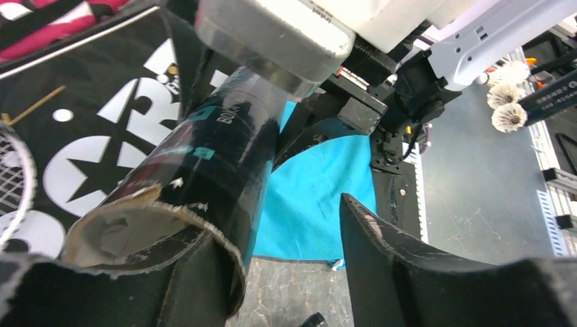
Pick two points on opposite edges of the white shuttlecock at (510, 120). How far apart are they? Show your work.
Real span ≈ 6.4 cm
Edges: (501, 106), (516, 129)
Span in pixels = sqrt((516 - 501)^2 + (129 - 106)^2) = 27 px
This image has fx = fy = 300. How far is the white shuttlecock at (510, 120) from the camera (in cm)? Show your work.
Depth = focal length * real span / span in pixels = 300 * 6.4 / 27 = 71.1 cm
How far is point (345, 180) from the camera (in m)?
0.424
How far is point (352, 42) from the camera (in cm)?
8.0
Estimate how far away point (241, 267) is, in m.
0.106
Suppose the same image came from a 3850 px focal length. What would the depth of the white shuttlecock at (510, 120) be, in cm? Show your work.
Depth = focal length * real span / span in pixels = 3850 * 6.4 / 27 = 912.6 cm
